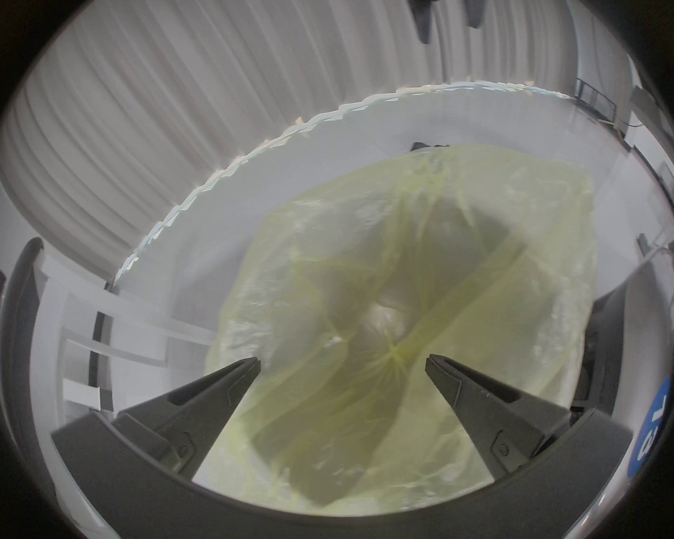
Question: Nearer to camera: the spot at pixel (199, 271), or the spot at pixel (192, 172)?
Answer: The spot at pixel (199, 271)

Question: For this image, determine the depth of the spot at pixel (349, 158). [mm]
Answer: Approximately 601 mm

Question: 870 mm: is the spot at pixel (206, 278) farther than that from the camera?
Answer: No

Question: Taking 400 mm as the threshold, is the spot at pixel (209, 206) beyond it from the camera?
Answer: Yes

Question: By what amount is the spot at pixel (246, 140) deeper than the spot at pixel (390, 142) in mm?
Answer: Approximately 266 mm

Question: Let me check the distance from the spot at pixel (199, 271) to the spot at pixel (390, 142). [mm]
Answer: Approximately 858 mm

